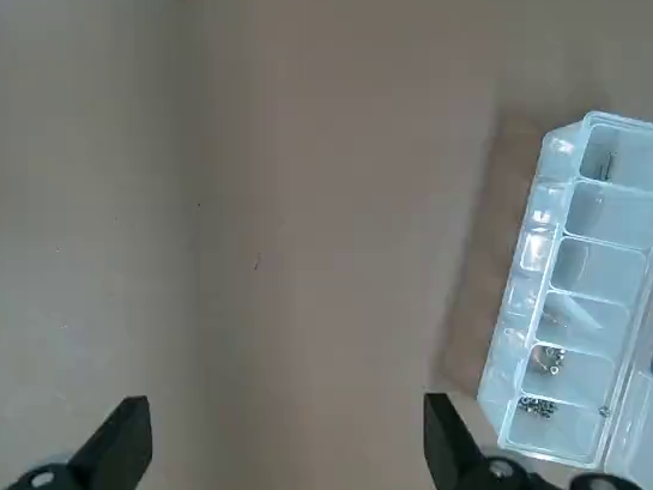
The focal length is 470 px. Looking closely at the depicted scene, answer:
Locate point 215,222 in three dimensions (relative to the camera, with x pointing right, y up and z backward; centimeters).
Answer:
(-13.4, 2.8, -55.4)

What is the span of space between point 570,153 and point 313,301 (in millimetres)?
324

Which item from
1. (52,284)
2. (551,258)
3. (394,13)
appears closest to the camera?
(551,258)

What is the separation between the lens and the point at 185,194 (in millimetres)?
549

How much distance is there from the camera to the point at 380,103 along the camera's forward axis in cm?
53.7

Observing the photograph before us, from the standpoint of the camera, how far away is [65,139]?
53.9 cm

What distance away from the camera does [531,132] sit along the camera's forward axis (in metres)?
0.542

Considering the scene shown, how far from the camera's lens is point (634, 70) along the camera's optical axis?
533mm

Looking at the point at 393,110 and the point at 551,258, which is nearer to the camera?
the point at 551,258

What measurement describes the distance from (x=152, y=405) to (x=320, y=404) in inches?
8.35

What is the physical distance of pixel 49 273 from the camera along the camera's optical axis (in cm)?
56.0

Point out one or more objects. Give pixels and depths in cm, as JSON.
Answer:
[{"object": "box", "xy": [585, 328], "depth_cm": 50.2}]

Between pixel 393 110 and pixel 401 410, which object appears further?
pixel 401 410

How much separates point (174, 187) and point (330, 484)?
0.423 m

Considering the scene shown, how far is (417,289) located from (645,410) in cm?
25.6

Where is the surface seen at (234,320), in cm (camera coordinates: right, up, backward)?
(-11.4, -9.3, -57.1)

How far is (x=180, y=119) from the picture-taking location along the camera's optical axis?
0.537m

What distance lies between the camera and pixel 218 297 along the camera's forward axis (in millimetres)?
566
